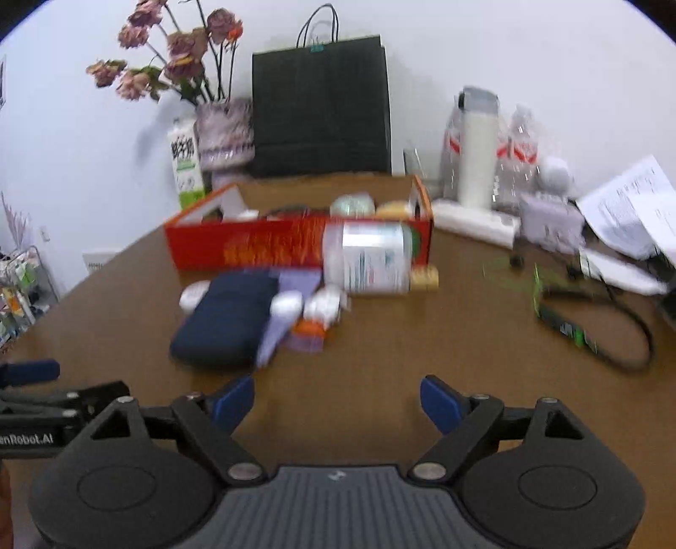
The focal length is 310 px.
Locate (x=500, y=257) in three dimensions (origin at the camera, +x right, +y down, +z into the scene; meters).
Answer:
(0.218, -0.065, 0.386)

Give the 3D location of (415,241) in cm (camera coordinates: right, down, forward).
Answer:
(7.9, -6.6, 31.7)

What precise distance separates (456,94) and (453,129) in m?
0.089

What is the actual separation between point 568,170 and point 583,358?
466 mm

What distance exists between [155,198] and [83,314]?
612 mm

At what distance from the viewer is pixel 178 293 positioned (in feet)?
1.157

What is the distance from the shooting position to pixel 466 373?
226mm

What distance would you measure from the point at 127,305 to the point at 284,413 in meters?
0.280

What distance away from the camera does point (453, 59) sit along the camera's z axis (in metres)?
0.455

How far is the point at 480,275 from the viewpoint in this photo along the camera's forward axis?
347mm

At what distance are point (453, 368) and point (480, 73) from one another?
0.592 m

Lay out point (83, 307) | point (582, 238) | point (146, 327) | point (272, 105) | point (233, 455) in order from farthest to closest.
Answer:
point (272, 105) → point (582, 238) → point (83, 307) → point (146, 327) → point (233, 455)

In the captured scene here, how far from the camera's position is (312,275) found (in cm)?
35.0

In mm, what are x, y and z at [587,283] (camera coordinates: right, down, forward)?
(325, -28, 317)

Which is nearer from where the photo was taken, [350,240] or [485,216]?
[350,240]

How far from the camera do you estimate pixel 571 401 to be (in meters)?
0.187

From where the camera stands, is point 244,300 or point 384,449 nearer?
point 384,449

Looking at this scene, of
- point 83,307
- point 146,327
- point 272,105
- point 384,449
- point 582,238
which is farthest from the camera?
point 272,105

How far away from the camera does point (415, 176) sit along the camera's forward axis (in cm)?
48.6

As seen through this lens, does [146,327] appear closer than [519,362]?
No

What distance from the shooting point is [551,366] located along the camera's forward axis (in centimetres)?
22.0

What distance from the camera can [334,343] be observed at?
26.5 centimetres

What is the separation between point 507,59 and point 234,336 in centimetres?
68.9
